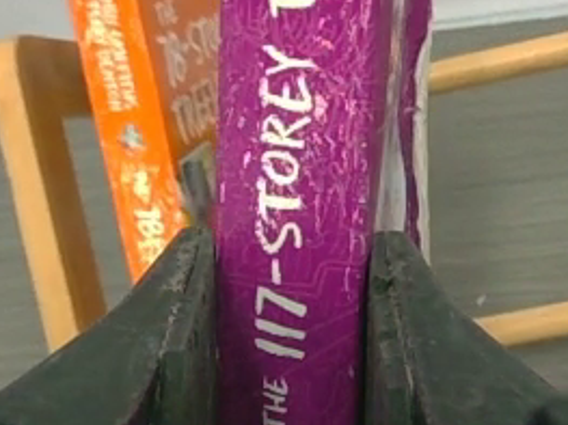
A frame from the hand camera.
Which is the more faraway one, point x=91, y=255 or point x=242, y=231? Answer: Point x=91, y=255.
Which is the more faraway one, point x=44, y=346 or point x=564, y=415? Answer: Point x=44, y=346.
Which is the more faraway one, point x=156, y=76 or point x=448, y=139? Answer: Point x=448, y=139.
